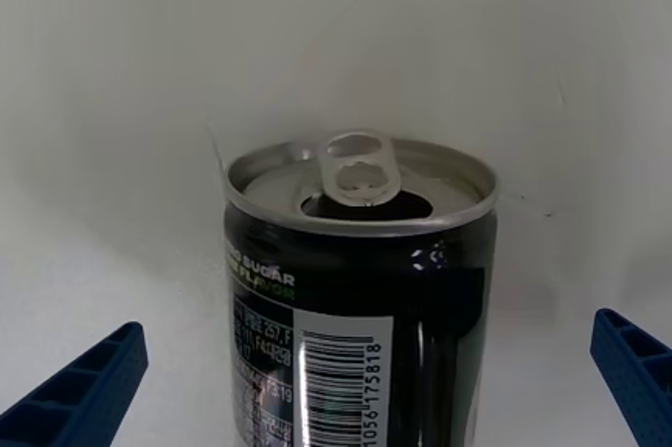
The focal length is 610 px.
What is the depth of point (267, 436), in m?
0.108
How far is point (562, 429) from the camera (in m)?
0.156
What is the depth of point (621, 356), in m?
0.121
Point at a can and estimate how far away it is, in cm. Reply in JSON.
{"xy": [367, 390], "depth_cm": 9.9}
